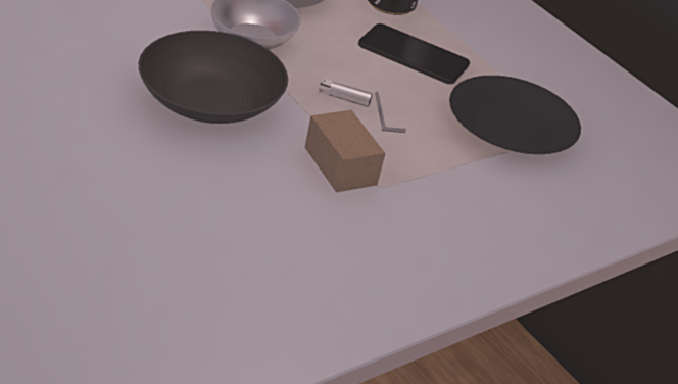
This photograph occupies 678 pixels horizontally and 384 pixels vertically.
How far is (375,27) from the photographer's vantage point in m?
1.50

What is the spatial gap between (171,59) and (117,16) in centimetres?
14.1

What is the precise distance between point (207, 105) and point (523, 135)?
0.39m

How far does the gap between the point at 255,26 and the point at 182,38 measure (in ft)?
0.47

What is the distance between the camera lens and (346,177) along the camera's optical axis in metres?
1.21

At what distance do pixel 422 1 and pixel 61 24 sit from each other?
1.718 ft

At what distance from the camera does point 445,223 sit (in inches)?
47.79

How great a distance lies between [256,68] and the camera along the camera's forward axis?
1.35 m

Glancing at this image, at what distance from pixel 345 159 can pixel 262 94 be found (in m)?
0.18

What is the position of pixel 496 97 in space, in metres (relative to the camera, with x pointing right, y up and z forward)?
(0.203, 0.122, 1.417)

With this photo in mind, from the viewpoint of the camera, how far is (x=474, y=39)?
1540mm

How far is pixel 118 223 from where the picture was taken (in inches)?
44.06

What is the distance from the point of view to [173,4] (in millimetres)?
1470

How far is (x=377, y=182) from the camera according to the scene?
1239 mm

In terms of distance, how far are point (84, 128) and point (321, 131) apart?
0.880 feet

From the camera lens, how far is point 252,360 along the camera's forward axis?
1.01 m

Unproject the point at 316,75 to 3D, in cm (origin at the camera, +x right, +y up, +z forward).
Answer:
(-2.9, 14.9, 139.7)

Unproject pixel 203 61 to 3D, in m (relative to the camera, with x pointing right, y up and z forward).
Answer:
(-0.168, 0.161, 1.352)
